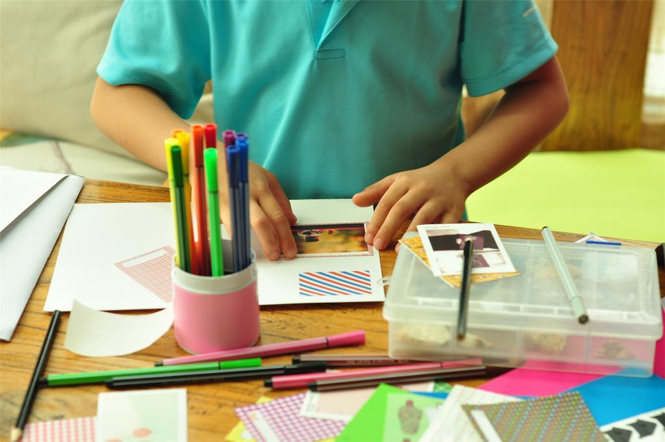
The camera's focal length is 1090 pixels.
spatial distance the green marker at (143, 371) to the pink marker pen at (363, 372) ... 163 millimetres
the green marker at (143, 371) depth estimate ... 805 millimetres
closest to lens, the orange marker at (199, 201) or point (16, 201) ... the orange marker at (199, 201)
